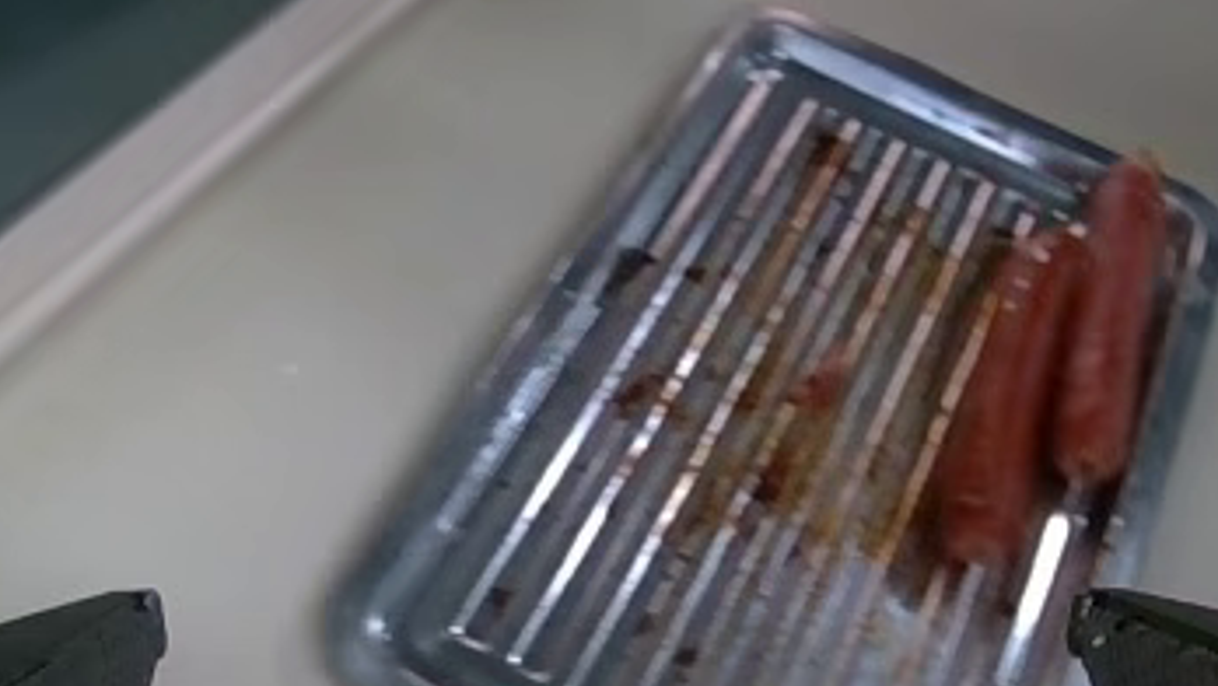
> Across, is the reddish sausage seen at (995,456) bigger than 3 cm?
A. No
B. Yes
A
